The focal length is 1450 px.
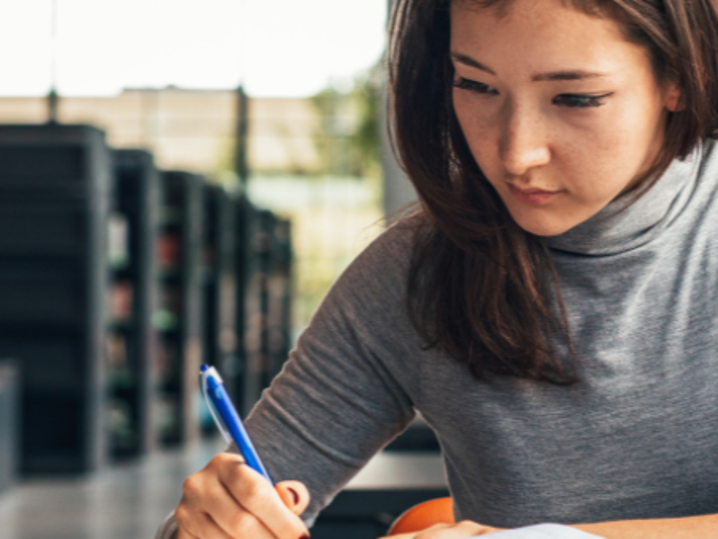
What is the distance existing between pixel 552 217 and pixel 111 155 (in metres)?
7.41

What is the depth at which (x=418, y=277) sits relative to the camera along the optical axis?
1.24 meters

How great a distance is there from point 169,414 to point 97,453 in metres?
1.57

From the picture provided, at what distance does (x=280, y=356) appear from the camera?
12.2m

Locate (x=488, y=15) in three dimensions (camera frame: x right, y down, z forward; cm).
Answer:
(10, -19, 106)

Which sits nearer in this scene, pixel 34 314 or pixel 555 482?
pixel 555 482

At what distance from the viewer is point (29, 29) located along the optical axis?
12804 millimetres

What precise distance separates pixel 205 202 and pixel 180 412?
1.40m

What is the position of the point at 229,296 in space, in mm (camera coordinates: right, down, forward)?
(-893, 188, 10104)

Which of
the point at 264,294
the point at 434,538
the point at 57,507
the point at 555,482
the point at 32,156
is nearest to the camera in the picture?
the point at 434,538

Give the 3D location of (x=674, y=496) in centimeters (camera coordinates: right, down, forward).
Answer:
(25, 18, 115)

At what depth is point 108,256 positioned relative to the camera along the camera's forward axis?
7972mm

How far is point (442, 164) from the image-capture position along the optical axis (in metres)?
1.21

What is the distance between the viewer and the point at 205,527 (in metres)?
1.01

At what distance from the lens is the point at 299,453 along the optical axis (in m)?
1.23

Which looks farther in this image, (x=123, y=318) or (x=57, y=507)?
(x=123, y=318)

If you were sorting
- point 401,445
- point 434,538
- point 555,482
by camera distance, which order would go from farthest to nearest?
point 401,445 → point 555,482 → point 434,538

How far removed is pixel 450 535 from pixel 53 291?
23.5 feet

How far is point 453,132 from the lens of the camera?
1220 millimetres

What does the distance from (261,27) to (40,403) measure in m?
5.80

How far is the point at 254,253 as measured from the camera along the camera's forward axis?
11.3m

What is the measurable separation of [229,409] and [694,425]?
0.41 meters

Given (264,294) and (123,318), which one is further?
(264,294)
